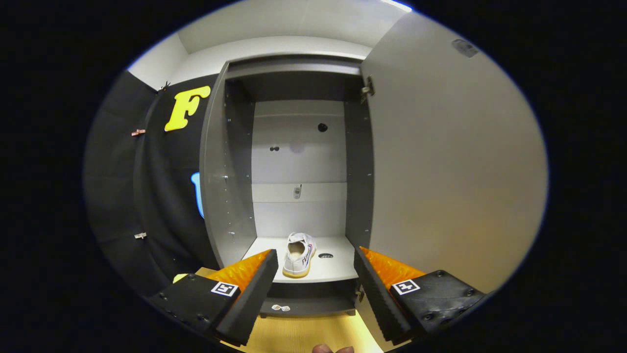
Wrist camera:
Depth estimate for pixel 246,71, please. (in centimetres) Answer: 27.2 centimetres
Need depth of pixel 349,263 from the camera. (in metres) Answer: 0.354 metres
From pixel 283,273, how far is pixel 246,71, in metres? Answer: 0.561 metres
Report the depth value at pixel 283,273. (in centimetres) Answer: 30.6 centimetres
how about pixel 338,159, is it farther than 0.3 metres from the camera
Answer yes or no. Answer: yes
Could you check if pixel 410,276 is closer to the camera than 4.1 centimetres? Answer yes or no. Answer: no
